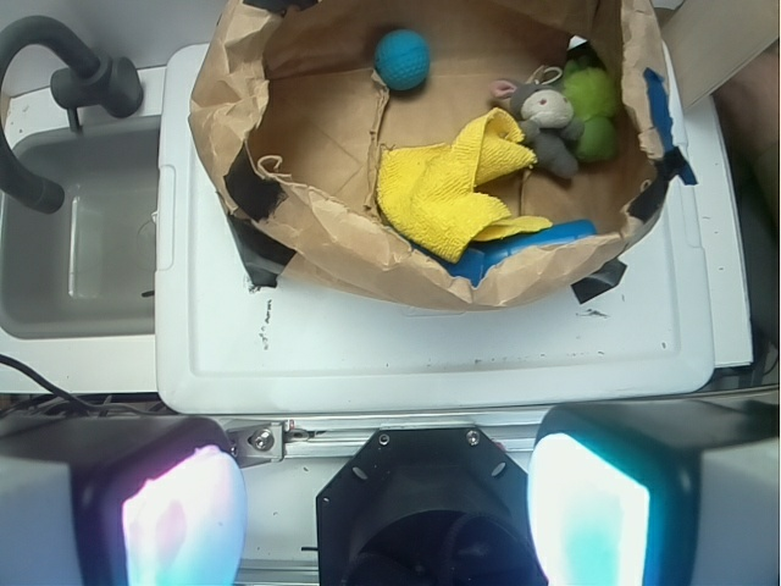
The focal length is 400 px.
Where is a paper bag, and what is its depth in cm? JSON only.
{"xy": [322, 232], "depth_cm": 17.2}
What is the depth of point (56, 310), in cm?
36.0
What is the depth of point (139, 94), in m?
0.322
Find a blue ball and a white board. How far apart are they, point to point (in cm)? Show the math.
Blue ball: at (400, 57), depth ≈ 26.8 cm
White board: at (426, 343), depth ≈ 28.2 cm
Difference across the image ≈ 19.7 cm
Depth difference = 28.2 - 26.8 = 1.4 cm
Distance = sqrt(difference across the image^2 + depth difference^2) = sqrt(19.7^2 + 1.4^2) = 19.7 cm
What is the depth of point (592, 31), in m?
0.233
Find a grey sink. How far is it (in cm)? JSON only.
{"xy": [73, 232], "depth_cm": 38.0}
